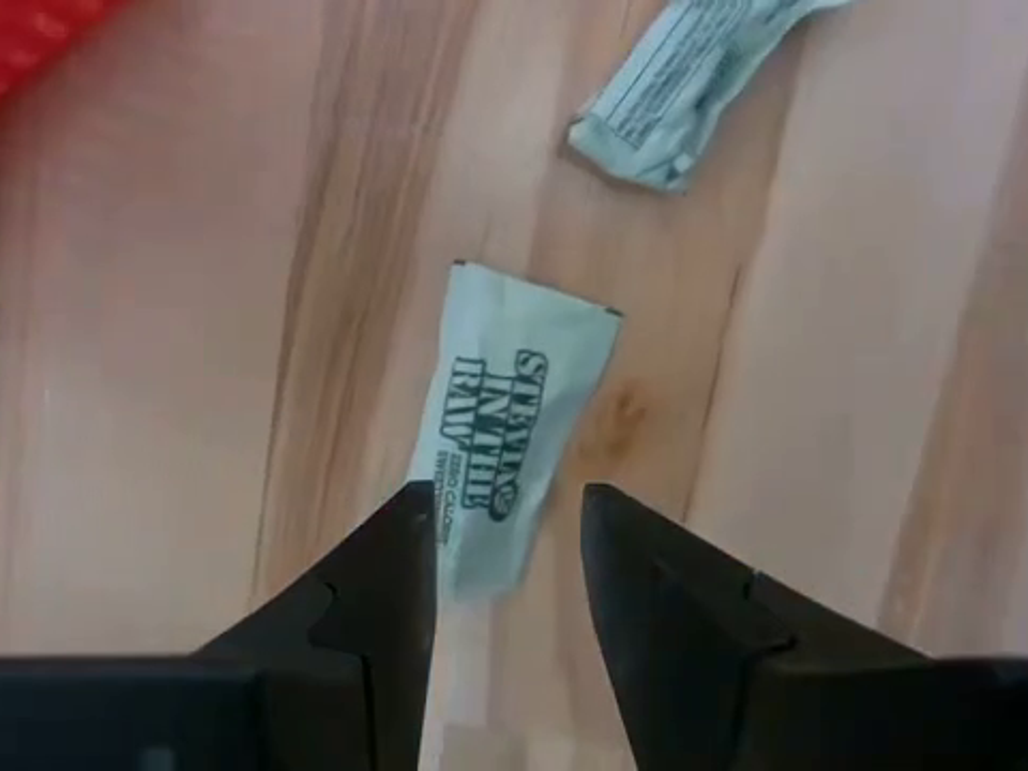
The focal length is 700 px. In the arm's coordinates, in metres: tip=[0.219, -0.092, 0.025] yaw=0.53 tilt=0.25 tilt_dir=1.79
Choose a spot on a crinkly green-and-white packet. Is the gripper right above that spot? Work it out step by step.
Crinkly green-and-white packet: pixel (525, 339)
Where the gripper would land: (491, 476)
Offset right in the image ≈ 0.006 m
Offset up in the image ≈ 0.026 m
Image right, in the arm's axes = (cos(yaw), sin(yaw)) = (cos(0.53), sin(0.53)) = (0.863, 0.506)
Image up, in the arm's axes = (-sin(yaw), cos(yaw)) = (-0.506, 0.863)
Move = offset right × image right + offset up × image up = 0.006 × (0.863, 0.506) + 0.026 × (-0.506, 0.863) = (-0.008, 0.025) m
Goal = tip + move = (0.219, -0.092) + (-0.008, 0.025) = (0.211, -0.067) m
Distance to move = √((-0.008)² + 0.025²) = 0.026 m
Lined up (within 0.02 m)? 0.026 ≥ 0.02, so no
